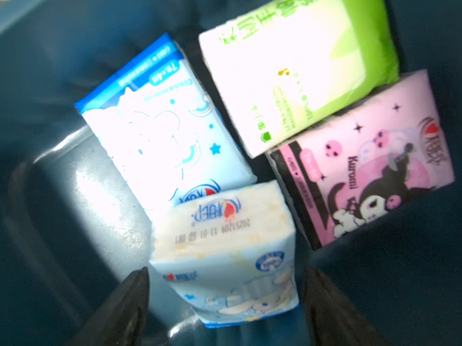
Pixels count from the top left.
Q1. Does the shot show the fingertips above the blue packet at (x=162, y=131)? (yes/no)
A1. No

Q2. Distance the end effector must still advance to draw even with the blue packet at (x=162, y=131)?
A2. 1.2 in

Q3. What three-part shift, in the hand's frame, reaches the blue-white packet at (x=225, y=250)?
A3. Right by 0.0 in; up by 0.9 in; back by 0.2 in

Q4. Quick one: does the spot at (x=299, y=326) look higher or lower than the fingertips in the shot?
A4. Lower

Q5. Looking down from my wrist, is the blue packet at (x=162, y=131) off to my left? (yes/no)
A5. Yes

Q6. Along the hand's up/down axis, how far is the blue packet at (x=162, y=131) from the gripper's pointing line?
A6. Up by 2.0 in

